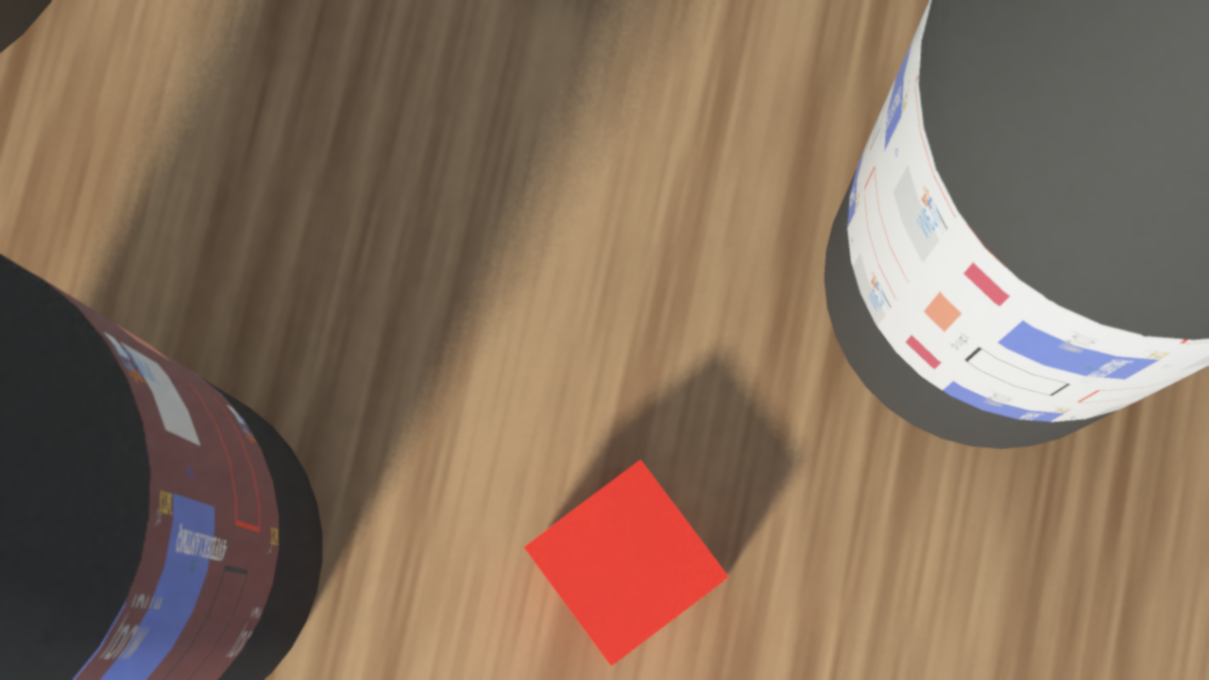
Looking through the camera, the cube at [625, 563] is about 29.9 cm away.
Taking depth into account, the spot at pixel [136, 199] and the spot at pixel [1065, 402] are 16.7 cm apart.
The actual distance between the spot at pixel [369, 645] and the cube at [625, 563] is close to 5.1 cm.
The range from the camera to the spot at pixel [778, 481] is 32.4 cm.
